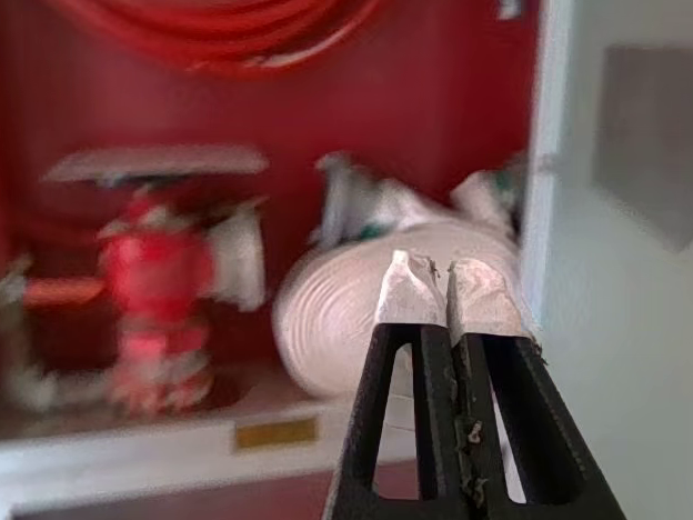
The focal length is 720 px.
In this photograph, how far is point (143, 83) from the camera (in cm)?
77.4

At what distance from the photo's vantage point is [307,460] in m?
0.772

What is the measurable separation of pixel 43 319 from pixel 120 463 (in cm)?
17.3

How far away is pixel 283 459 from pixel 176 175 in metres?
0.315

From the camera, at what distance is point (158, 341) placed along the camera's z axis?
0.746 metres

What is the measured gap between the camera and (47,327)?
2.562 feet

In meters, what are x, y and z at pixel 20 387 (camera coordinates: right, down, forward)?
(-0.333, 0.131, 0.756)

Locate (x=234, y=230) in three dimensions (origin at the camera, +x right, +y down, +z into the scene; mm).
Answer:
(-111, -29, 749)

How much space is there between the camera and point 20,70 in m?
0.741

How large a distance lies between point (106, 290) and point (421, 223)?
1.065 ft

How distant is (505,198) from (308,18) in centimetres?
29.0

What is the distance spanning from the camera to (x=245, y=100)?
2.622 feet

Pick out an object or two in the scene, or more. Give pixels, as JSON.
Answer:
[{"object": "hexagonal sticker", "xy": [668, 142]}]

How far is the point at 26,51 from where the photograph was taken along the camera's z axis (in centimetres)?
73.8

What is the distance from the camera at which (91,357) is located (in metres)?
0.809
